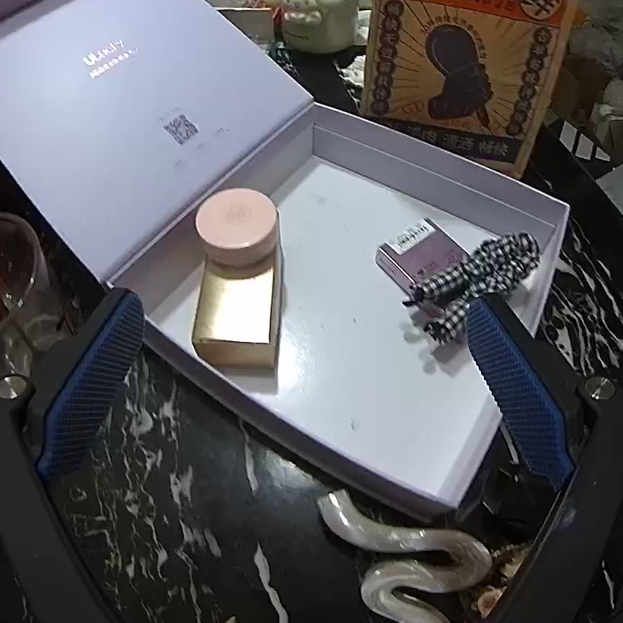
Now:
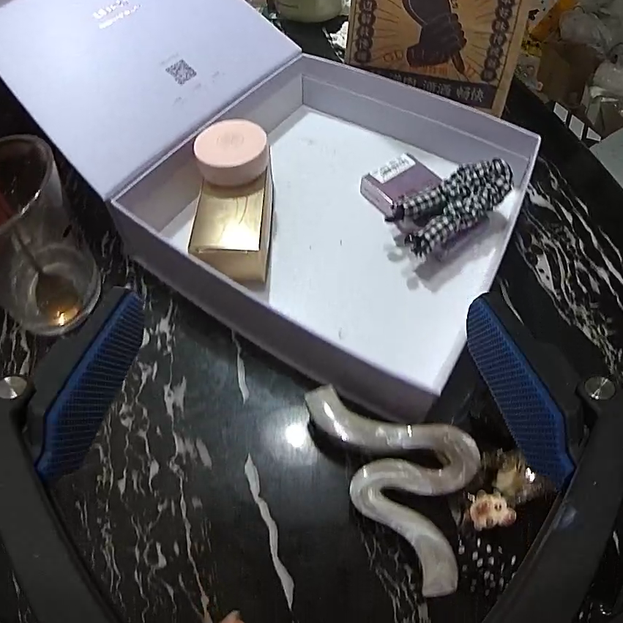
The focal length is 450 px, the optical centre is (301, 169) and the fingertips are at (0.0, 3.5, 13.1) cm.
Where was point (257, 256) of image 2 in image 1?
[266, 346]
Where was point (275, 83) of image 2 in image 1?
[284, 137]
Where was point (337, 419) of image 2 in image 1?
[350, 524]
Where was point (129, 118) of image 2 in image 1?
[125, 185]
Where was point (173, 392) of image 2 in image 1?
[180, 480]
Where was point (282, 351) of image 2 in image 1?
[292, 445]
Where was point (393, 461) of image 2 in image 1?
[405, 563]
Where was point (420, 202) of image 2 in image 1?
[441, 284]
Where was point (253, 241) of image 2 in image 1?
[262, 332]
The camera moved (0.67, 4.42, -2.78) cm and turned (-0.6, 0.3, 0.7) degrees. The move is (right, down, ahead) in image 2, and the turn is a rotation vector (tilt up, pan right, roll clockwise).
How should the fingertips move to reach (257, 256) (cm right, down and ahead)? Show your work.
In image 1: (266, 346)
Lens distortion: too large to triangulate
Estimated depth ~ 26.3 cm
Right of the camera = (x - centre x) * depth / focal length = (257 - 301) * 26.3 / 450 = -2.6 cm
Down from the camera = (y - centre y) * depth / focal length = (256 - 169) * 26.3 / 450 = 5.1 cm
Offset = (right, down, depth) - fingertips = (-2.6, 5.1, 26.3) - (0.0, 3.5, 13.1) = (-2.6, 1.6, 13.2) cm
Between the fingers? no
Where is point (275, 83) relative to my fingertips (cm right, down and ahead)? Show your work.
In image 1: (284, 137)
Lens distortion: small
Without the rotation = (284, 137) rotated by (0.6, -0.3, -0.7) degrees = (281, 132)
Disparity in y = 132 - 83 = 49 px
Pixels from centre = 132 - 169 = -37 px
Depth = (focal length * move down - pixels from centre * move ahead) / disparity = (450 * 4.42 - (-37) * (-2.78)) / 49 = (1989 - 102.86) / 49 = 1886.14 / 49 = 38.5 cm
Right of the camera = (x - centre x) * depth / focal length = (275 - 301) * 38.5 / 450 = -2.2 cm
Down from the camera = (y - centre y) * depth / focal length = (83 - 169) * 38.5 / 450 = -7.4 cm
Offset = (right, down, depth) - fingertips = (-2.2, -7.4, 38.5) - (0.0, 3.5, 13.1) = (-2.2, -10.9, 25.4) cm
Between the fingers? no
